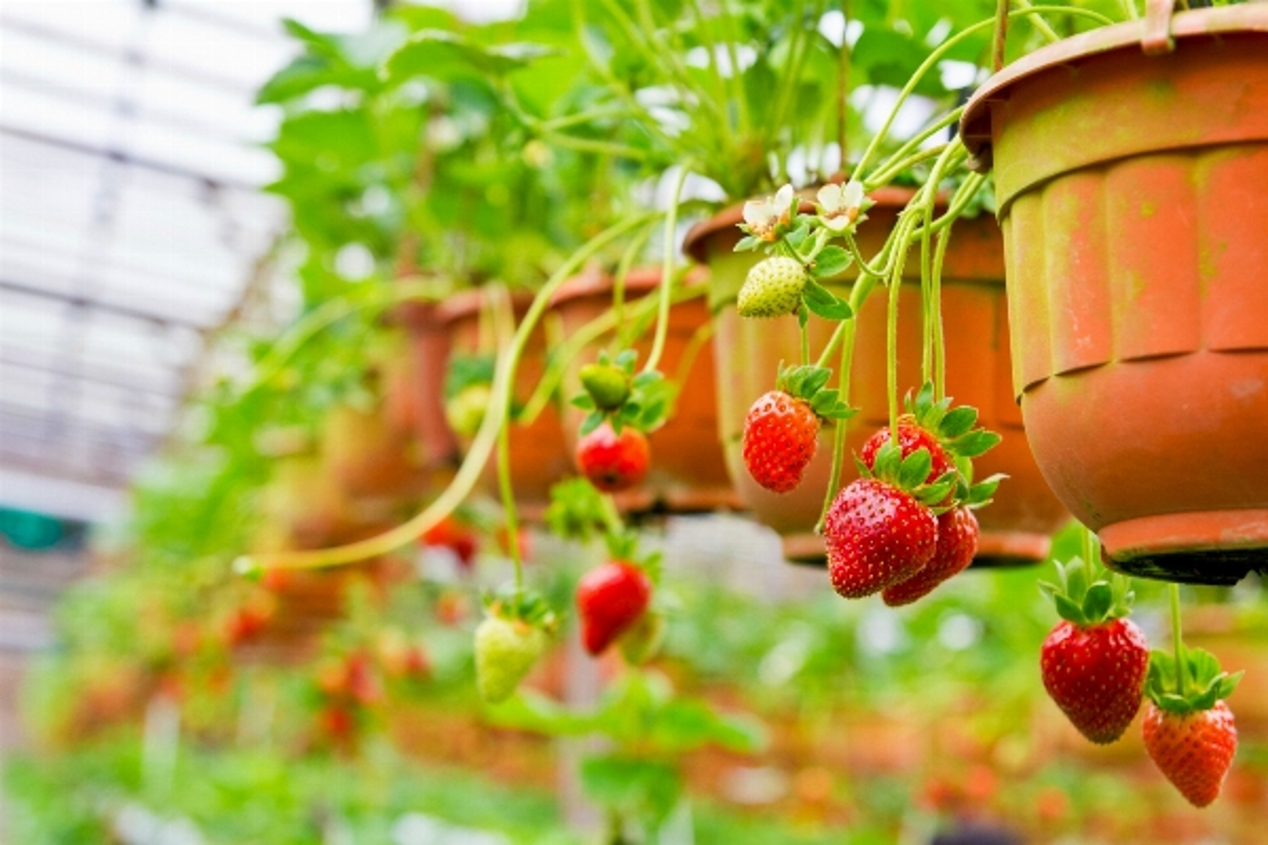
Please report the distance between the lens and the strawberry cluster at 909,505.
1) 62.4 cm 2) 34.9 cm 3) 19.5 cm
1
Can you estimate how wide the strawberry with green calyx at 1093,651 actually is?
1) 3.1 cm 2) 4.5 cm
1
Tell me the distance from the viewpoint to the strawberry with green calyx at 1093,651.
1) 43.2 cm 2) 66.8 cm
2
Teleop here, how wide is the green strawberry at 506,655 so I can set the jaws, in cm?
2.1 cm
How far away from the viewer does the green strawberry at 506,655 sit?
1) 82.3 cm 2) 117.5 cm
1
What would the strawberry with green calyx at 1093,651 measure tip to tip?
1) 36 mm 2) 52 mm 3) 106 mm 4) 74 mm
2
